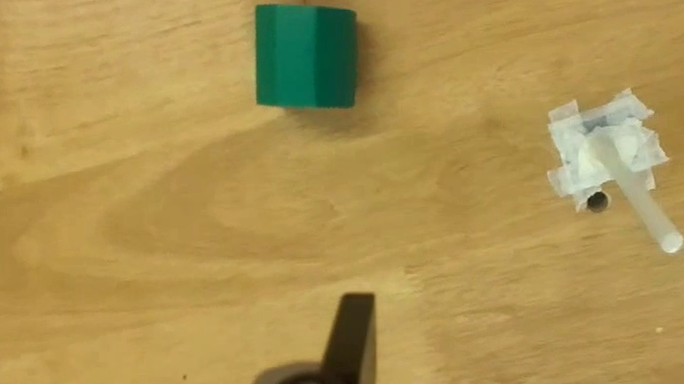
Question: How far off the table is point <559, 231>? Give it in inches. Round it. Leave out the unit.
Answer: 0

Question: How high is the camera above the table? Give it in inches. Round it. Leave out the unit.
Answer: 12

